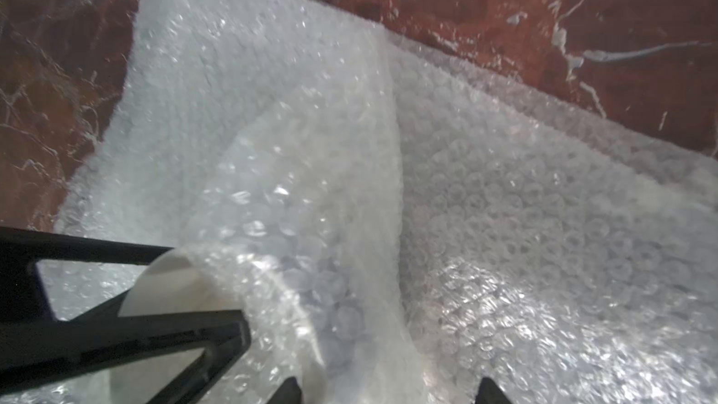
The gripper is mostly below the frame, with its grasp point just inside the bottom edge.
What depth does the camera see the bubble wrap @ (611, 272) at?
In this image, the depth of the bubble wrap @ (611, 272) is roughly 5.9 inches.
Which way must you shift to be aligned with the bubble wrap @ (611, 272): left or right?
From the hand's current position, the bubble wrap @ (611, 272) is to the right.
